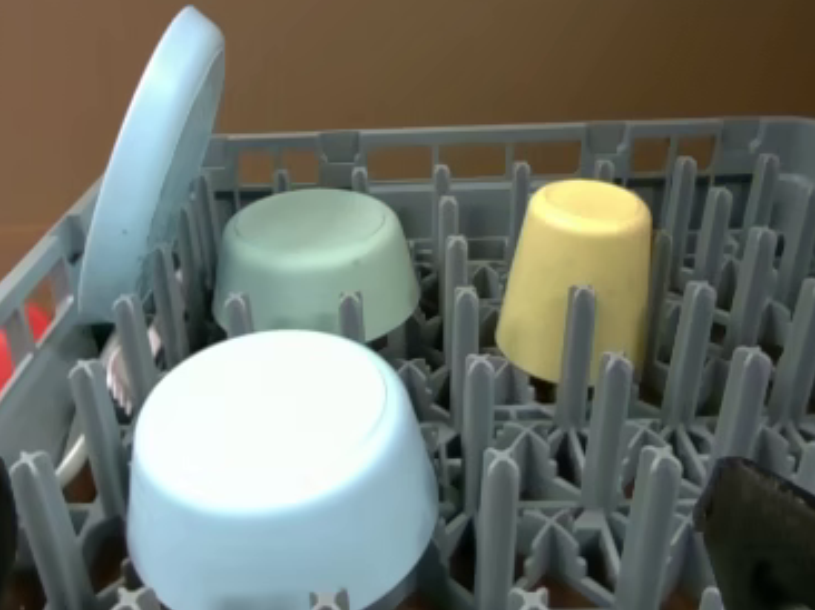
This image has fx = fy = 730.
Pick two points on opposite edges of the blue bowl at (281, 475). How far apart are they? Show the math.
Real size: about 10.6 cm
Edge pixels: (130, 478), (433, 478)
Size in pixels = 433 - 130 = 303 px
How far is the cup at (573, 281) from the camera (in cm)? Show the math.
Real size: about 6.8 cm
Edge pixels: (507, 277), (650, 286)
Size in pixels = sqrt((650 - 507)^2 + (286 - 277)^2) = 143 px
Depth = focal length * real size / size in pixels = 730 * 6.8 / 143 = 34.7 cm
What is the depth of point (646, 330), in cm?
36.7
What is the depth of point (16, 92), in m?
0.61
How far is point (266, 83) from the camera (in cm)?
60.2
